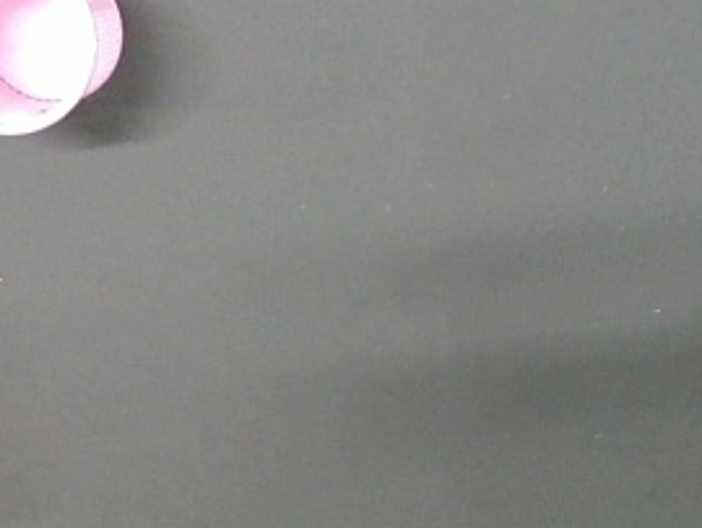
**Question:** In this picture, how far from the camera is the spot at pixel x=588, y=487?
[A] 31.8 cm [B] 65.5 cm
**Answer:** [B]

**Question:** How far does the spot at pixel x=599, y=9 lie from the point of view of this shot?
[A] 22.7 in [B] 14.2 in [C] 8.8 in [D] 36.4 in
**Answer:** [A]

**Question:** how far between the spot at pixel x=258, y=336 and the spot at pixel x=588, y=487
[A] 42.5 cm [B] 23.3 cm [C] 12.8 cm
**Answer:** [B]

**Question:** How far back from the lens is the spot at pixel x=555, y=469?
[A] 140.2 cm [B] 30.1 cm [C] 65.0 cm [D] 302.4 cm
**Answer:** [C]

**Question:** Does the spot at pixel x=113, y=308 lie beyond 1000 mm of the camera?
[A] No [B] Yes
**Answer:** [A]

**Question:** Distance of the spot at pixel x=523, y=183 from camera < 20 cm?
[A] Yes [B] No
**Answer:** [B]

